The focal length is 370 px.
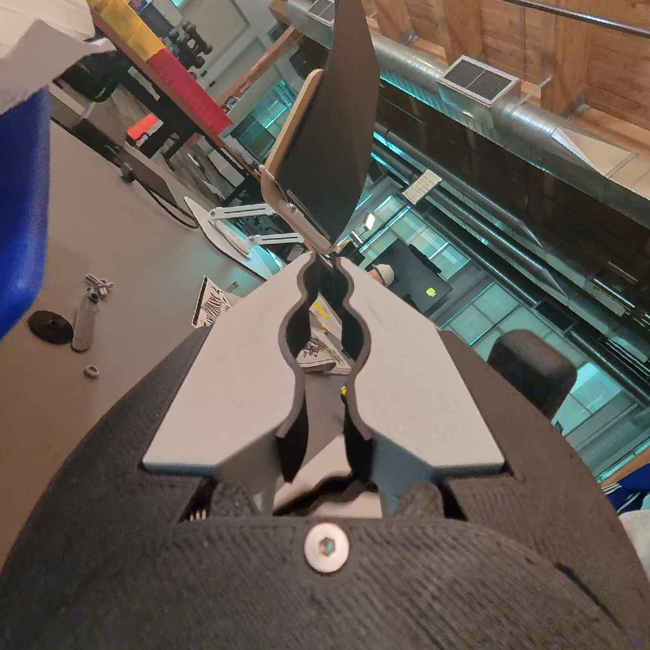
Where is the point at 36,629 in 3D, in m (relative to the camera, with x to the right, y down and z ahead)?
(-0.035, 0.037, 0.050)

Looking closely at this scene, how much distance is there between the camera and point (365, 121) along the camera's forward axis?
75.4 cm

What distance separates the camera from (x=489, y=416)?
74mm

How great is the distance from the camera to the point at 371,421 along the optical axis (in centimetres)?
7.3

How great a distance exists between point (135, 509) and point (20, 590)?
0.015 m

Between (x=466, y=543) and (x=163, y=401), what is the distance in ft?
0.196

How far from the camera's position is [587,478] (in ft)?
0.211

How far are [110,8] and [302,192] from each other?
1.360 metres

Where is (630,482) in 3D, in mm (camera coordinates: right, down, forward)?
(1924, 970, 2370)

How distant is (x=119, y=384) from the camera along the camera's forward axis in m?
0.236

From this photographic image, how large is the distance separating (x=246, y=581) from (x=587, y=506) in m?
0.053

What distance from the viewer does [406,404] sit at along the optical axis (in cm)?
7.7

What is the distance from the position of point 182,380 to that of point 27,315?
19.2 cm

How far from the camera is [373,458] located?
0.244 feet

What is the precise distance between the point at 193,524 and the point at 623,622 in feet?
0.188

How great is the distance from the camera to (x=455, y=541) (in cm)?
5.3

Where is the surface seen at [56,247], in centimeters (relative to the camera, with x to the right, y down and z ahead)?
(-19.9, -5.9, 27.7)

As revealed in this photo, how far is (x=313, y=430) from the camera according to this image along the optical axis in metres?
0.421
